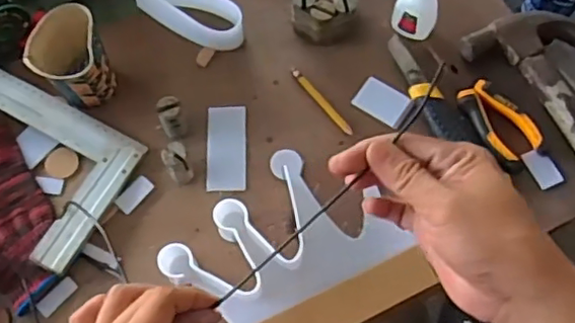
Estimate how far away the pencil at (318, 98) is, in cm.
63.7
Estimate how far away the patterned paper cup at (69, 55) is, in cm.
62.5
